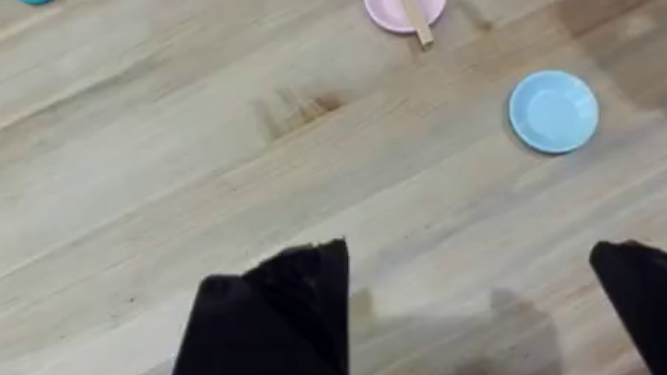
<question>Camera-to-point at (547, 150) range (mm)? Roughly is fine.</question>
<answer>about 473 millimeters</answer>
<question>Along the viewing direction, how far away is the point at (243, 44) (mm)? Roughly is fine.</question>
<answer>about 536 millimeters</answer>
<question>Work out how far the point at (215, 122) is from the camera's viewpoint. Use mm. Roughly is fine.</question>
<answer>about 516 millimeters</answer>
